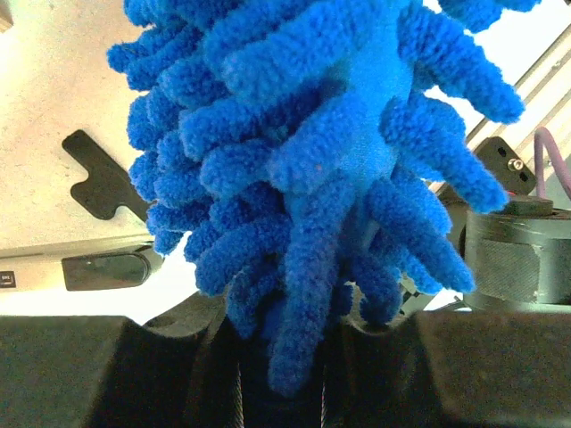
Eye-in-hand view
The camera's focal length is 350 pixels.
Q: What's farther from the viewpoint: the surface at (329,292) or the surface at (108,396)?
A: The surface at (329,292), by depth.
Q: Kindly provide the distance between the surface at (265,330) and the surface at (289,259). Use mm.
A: Roughly 24 millimeters.
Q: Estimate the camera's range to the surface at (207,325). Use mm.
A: The surface at (207,325) sits about 71 millimeters away.
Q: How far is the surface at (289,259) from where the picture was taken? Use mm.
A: Close to 74 millimeters.
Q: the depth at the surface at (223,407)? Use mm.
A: The depth is 74 millimeters.
